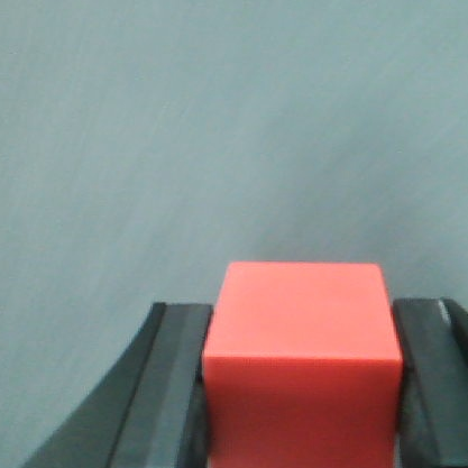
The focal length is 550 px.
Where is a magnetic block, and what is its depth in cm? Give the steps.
Position in the image: (302, 357)
Edges: (203, 369), (401, 369)
Apparent size = 401 - 203 = 198 px
True size ~ 3.2 cm
Depth = focal length * true size / apparent size = 550 * 3.2 / 198 = 8.9 cm
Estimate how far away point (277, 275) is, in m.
0.114
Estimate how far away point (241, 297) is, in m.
0.106
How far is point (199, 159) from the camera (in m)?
0.282
